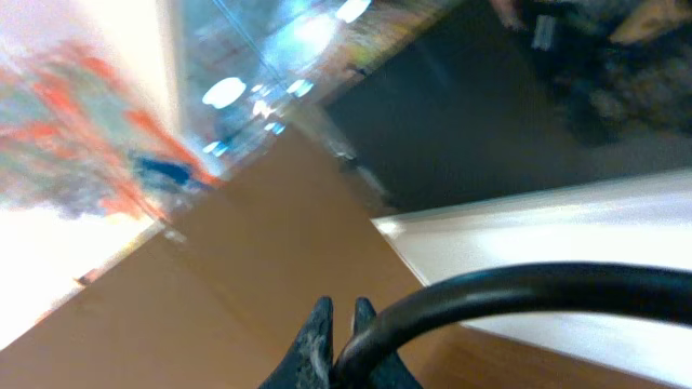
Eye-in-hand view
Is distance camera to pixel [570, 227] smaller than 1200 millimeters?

Yes.

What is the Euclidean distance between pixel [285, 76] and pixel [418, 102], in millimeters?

approx 1882 millimeters

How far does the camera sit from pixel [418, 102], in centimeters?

About 80.4 centimeters from the camera.

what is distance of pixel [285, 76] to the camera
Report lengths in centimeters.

248.5 centimeters.

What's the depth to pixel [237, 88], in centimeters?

Pixel [237, 88] sits about 262.2 centimeters away.

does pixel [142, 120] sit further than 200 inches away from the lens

No.

